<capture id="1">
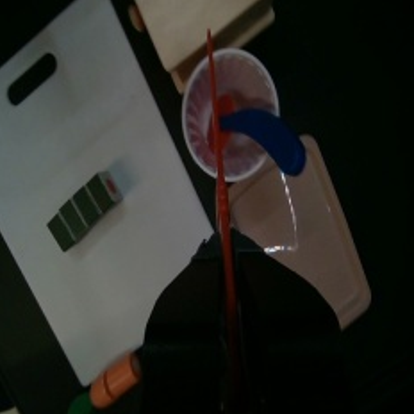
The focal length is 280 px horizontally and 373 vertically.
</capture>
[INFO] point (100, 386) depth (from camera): 41.7 cm
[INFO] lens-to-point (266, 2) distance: 31.4 cm
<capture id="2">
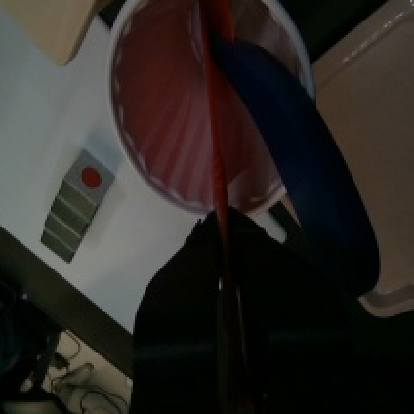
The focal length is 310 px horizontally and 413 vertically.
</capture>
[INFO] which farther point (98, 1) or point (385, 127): point (385, 127)
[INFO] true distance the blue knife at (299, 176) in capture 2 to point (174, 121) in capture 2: 10.4 cm
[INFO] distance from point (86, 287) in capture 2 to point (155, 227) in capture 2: 16.0 cm
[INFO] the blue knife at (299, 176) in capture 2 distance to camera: 12.5 cm
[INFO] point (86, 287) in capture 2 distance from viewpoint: 44.4 cm
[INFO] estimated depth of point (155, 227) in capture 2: 35.6 cm
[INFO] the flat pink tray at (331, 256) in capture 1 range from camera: 41.5 cm
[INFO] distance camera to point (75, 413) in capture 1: 45.0 cm
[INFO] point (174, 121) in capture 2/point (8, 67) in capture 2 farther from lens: point (8, 67) in capture 2
